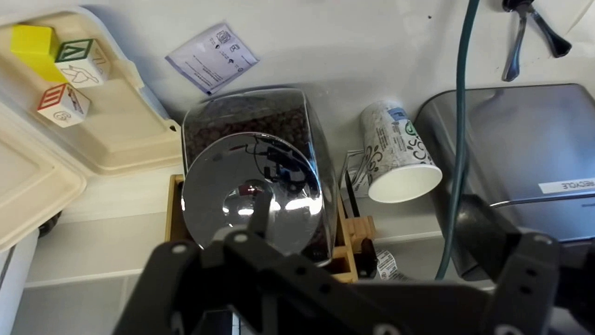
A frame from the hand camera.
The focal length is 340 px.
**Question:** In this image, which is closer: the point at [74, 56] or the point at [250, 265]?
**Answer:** The point at [250, 265]

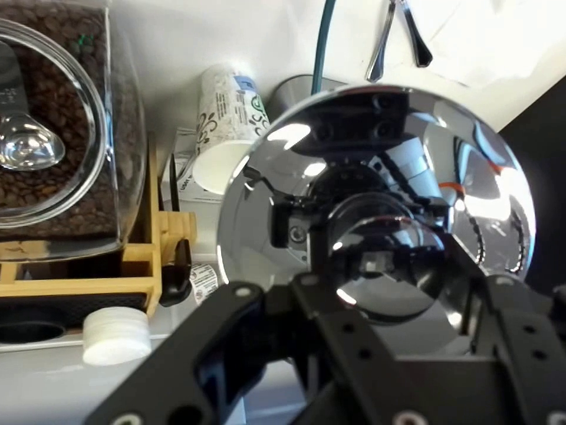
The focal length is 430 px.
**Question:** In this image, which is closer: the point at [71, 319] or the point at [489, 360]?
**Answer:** The point at [489, 360]

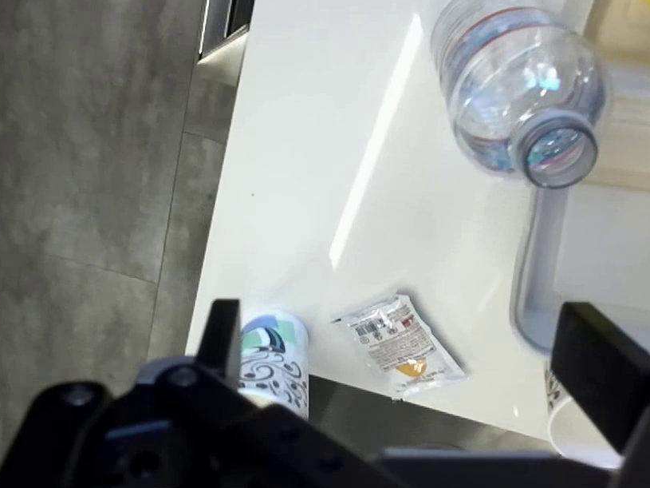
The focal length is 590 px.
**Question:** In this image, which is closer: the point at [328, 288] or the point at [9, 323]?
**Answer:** The point at [328, 288]

